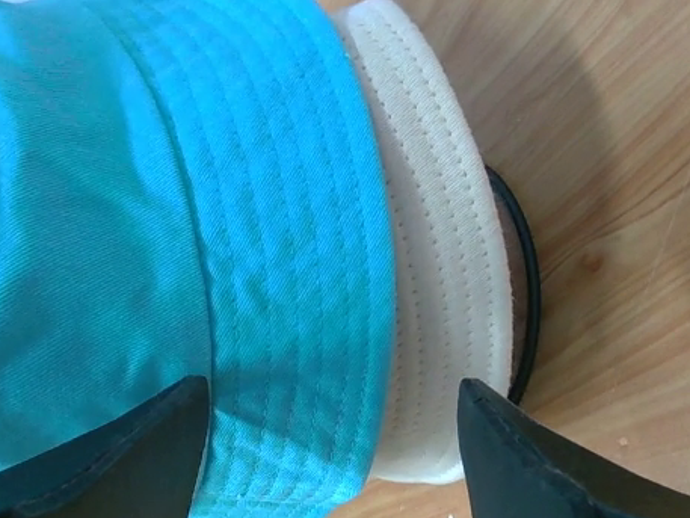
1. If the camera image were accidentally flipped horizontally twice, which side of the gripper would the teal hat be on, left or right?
left
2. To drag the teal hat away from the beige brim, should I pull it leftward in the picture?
yes
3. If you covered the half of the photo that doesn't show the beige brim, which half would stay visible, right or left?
right
